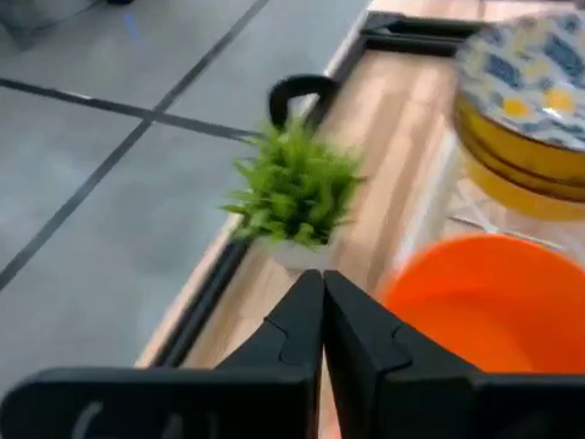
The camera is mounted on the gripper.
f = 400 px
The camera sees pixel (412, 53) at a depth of 0.600 metres.
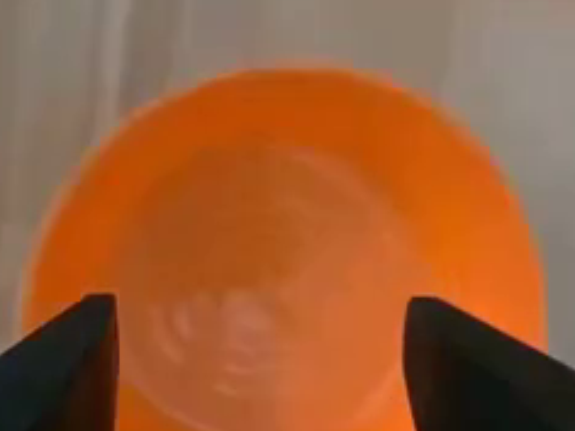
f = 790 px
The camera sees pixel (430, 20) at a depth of 0.224 metres.
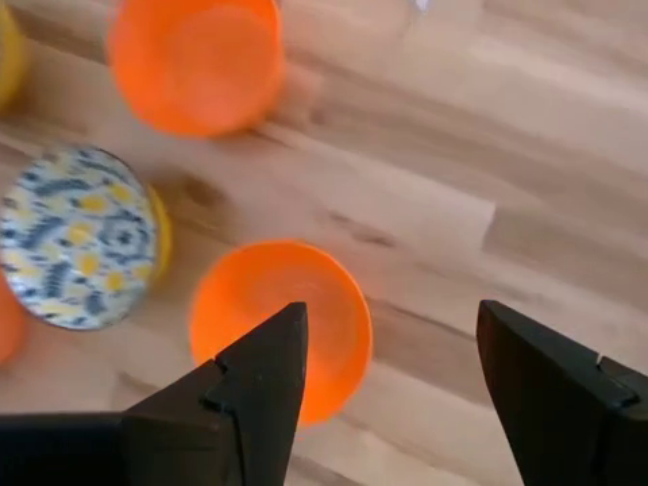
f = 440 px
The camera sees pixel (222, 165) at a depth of 0.333 metres.
